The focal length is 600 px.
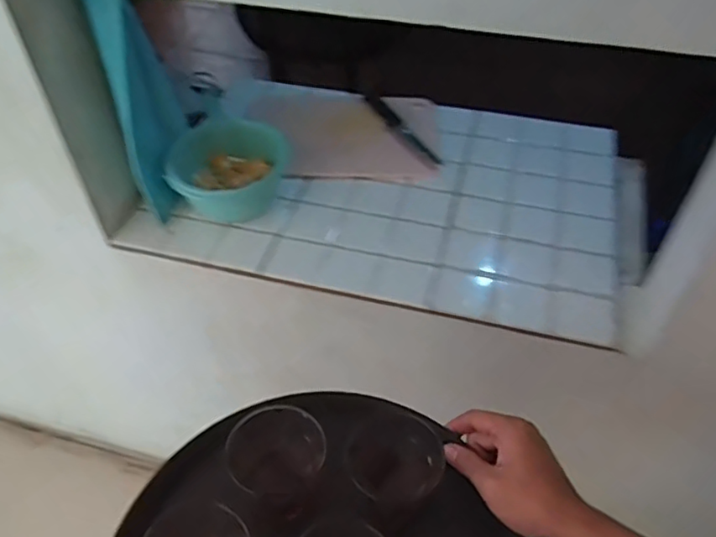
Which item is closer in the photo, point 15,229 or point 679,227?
point 679,227

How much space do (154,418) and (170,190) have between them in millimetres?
698

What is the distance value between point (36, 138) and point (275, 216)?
0.35 meters

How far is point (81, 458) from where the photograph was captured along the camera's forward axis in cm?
162.0

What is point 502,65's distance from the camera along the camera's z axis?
3.432 ft

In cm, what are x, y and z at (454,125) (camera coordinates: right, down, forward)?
(17.3, -25.6, 106.7)

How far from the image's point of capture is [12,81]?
2.335ft

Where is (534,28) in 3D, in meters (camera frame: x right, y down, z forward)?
(0.212, -0.289, 0.717)

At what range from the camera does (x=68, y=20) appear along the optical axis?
2.496 feet

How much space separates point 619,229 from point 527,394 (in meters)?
0.29

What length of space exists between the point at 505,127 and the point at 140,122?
62.7 cm

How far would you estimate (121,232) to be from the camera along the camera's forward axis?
92.5cm

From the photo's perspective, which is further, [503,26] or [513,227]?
[513,227]

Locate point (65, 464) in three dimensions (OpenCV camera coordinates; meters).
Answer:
(-0.786, 0.525, 1.596)

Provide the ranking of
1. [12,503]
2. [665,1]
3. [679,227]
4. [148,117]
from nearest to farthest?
[665,1]
[679,227]
[148,117]
[12,503]

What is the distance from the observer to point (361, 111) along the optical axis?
110.8 centimetres

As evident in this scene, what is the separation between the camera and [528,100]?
3.625 ft

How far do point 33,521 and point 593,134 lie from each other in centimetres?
157.4

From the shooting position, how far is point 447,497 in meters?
0.51

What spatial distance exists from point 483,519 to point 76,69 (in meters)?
0.75

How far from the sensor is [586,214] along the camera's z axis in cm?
95.2

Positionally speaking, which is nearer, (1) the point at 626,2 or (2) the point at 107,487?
(1) the point at 626,2

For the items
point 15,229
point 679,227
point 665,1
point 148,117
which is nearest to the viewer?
point 665,1
